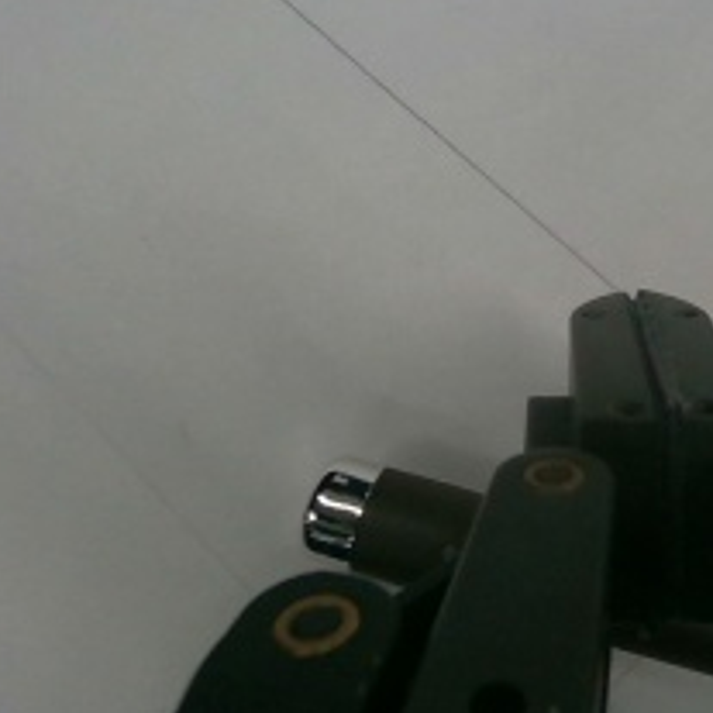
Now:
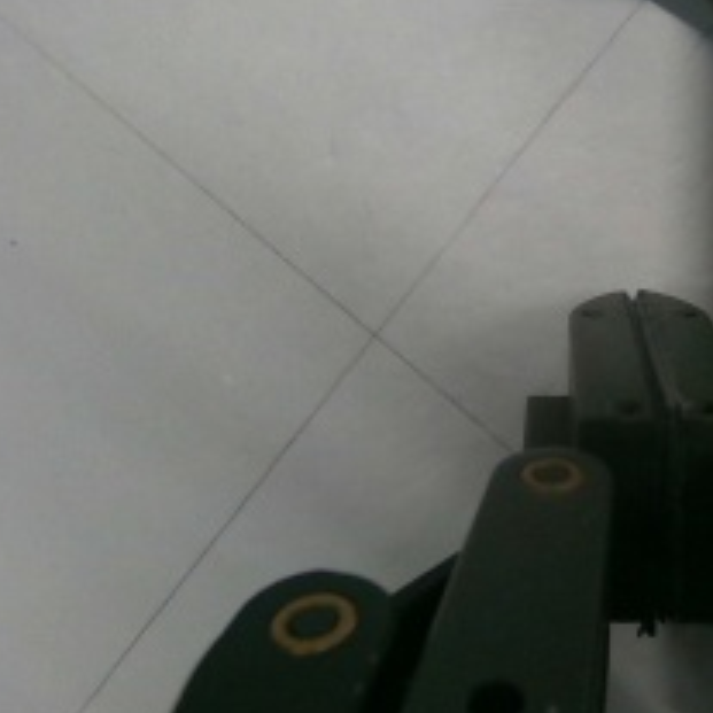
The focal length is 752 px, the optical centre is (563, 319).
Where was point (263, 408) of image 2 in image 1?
out of view
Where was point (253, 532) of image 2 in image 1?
out of view
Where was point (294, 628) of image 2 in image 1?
on the gripper
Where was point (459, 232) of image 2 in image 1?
out of view
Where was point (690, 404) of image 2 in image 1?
on the gripper
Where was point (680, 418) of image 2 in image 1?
on the gripper
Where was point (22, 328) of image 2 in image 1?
out of view
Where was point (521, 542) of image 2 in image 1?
on the gripper
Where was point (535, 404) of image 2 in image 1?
on the gripper
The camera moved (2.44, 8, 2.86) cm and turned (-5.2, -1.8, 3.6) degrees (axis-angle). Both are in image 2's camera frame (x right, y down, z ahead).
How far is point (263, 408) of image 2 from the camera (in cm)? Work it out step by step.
Same point in image 1: out of view, so can't triangulate
Estimated depth ≈ 12.0 cm
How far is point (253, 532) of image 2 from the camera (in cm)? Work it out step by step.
Same point in image 1: out of view, so can't triangulate
Estimated depth ≈ 12.0 cm
